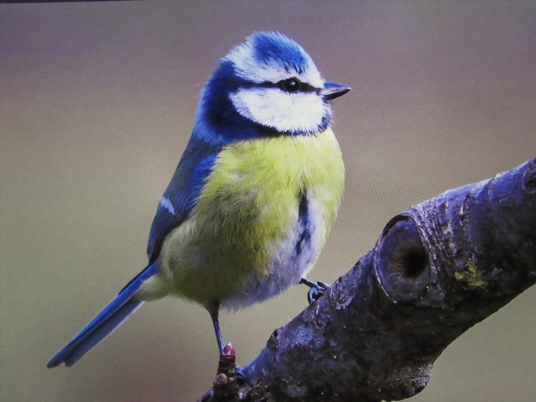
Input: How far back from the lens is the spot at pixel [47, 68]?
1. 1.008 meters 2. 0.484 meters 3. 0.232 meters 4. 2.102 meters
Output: 3
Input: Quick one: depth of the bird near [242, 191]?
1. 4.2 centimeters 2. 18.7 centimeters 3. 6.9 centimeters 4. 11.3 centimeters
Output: 2
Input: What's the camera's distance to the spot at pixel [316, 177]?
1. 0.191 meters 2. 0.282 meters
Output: 1
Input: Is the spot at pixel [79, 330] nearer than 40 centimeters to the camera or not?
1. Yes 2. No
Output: 1
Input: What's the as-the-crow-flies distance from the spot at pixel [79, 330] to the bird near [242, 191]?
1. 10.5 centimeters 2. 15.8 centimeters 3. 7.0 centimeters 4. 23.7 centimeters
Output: 3
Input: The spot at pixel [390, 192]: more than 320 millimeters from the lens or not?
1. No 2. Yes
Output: 1
